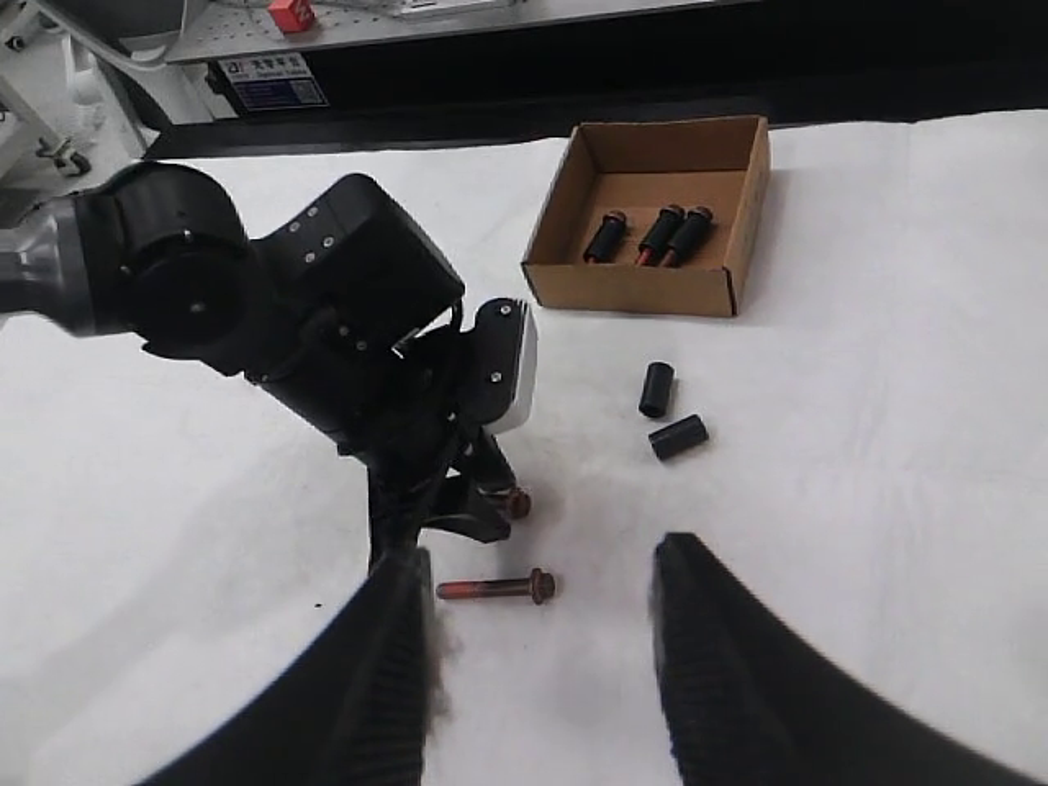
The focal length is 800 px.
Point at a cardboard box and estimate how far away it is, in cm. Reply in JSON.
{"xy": [631, 167], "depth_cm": 65.9}
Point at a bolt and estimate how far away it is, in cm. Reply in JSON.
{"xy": [541, 585], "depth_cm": 46.4}
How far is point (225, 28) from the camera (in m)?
0.939
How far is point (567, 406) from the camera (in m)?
0.547
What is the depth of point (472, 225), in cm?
68.6
